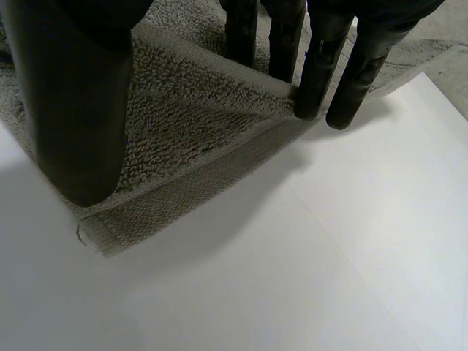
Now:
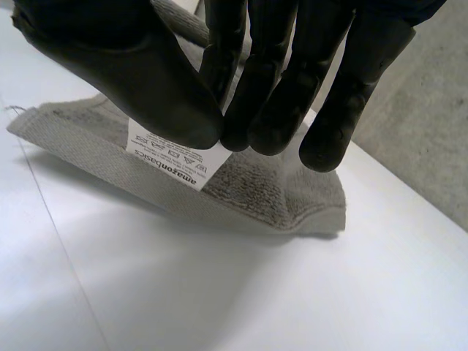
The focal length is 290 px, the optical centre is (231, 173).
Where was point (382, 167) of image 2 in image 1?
out of view
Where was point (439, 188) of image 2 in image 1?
out of view
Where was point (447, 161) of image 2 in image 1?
out of view
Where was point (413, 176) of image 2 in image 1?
out of view
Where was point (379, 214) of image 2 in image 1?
out of view
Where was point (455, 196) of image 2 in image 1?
out of view
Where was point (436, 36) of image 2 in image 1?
out of view
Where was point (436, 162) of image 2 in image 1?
out of view
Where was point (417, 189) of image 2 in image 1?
out of view
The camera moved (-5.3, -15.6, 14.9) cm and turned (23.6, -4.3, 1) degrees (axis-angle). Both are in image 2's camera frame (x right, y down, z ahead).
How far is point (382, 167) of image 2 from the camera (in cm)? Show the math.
Same point in image 1: out of view, so can't triangulate
Depth by eye ≈ 52.8 cm
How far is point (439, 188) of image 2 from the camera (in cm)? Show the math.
Same point in image 1: out of view, so can't triangulate
Depth by eye ≈ 48.5 cm
